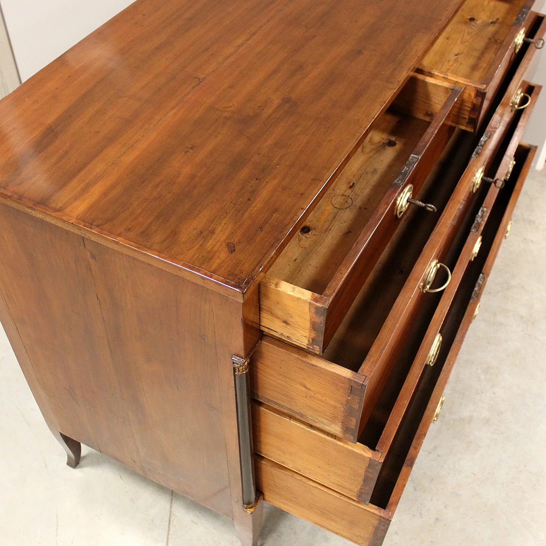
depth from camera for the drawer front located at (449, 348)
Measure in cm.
Looks like 264 cm.
